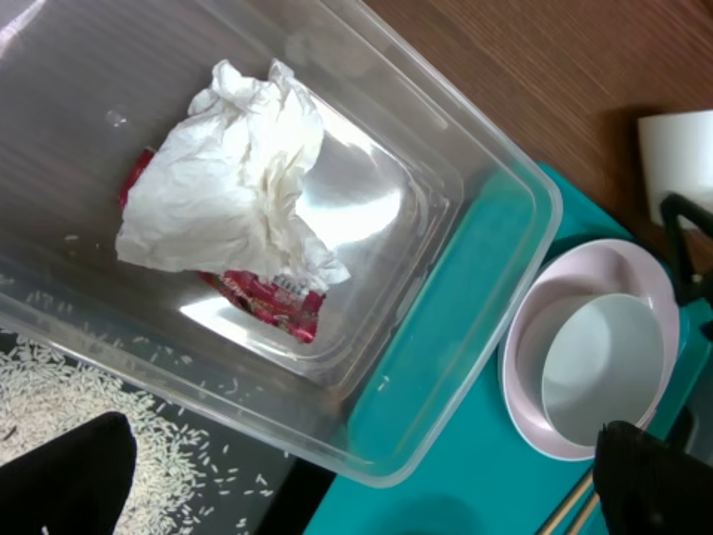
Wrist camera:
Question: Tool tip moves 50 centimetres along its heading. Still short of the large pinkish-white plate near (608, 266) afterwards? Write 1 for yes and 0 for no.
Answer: 0

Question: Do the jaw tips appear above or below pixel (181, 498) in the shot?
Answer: above

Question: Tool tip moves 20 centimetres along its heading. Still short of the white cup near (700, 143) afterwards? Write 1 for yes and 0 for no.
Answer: 1

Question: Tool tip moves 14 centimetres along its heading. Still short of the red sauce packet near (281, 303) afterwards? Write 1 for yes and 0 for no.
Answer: 1

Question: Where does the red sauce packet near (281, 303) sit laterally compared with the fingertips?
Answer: 4.9 centimetres left

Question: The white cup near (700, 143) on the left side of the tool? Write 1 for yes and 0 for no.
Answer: 0

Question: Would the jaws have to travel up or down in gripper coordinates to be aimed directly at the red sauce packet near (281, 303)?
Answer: down

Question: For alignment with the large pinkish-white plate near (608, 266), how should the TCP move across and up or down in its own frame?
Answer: 19.9 centimetres right / 10.1 centimetres down

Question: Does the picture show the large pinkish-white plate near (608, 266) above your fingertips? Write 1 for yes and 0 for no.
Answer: 1

